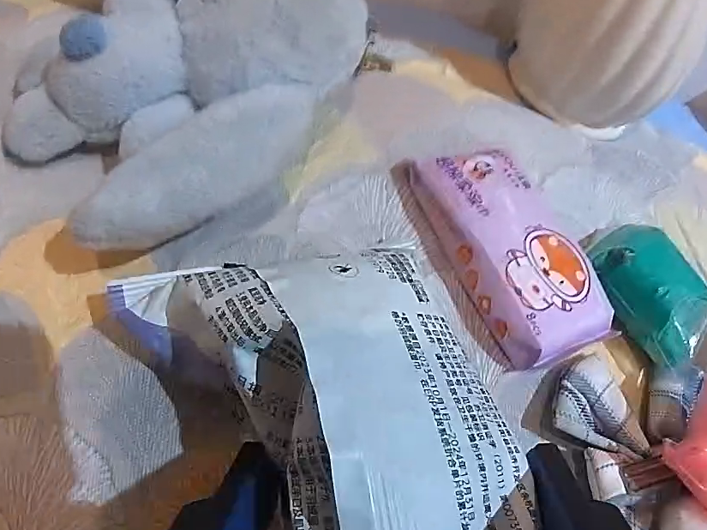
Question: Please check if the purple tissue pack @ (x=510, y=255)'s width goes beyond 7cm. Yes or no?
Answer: no

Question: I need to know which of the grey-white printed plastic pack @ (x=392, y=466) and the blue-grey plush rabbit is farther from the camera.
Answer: the blue-grey plush rabbit

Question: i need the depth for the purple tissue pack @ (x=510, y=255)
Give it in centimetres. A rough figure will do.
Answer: 16cm

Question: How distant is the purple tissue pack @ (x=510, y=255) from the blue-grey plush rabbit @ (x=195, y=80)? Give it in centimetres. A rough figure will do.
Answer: 11cm

